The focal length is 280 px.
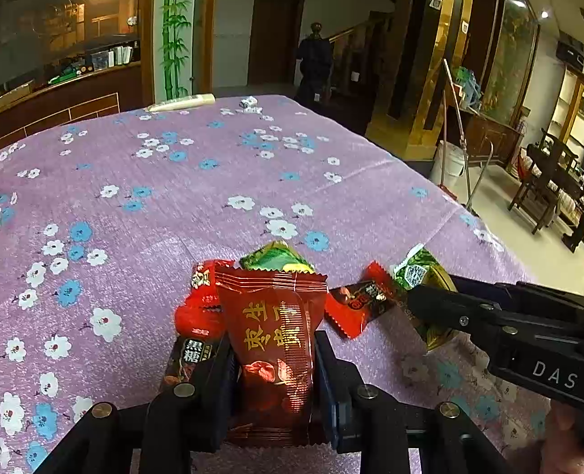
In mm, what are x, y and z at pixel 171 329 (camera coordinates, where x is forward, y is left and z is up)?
(150, 73, -55)

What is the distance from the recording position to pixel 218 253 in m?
0.205

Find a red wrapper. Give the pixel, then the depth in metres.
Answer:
(357, 304), 0.171 metres

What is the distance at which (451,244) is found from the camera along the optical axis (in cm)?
25.4

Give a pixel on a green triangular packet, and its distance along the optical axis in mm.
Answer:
(276, 258), 163 mm

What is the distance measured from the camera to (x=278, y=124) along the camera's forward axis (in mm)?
441

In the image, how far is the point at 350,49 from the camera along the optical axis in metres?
2.771

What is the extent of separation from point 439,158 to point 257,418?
2.425 meters

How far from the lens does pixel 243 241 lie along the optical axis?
0.727 feet

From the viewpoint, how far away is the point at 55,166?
0.282m

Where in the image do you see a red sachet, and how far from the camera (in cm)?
(203, 301), 16.0 cm

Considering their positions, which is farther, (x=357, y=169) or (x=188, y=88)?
(x=188, y=88)

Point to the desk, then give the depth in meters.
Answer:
(187, 206), 0.247 meters

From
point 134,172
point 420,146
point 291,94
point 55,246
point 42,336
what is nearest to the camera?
point 42,336

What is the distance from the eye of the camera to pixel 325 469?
0.100 m

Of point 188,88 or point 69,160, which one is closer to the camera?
point 69,160

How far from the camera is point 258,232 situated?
232 millimetres

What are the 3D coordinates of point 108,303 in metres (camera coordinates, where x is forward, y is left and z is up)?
(0.153, 0.123, -0.042)

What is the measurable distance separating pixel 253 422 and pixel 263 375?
1.8cm

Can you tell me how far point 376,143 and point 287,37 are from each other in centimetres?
333.0

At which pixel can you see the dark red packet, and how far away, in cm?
[273,351], 9.3 cm

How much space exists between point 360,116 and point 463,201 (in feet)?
4.202
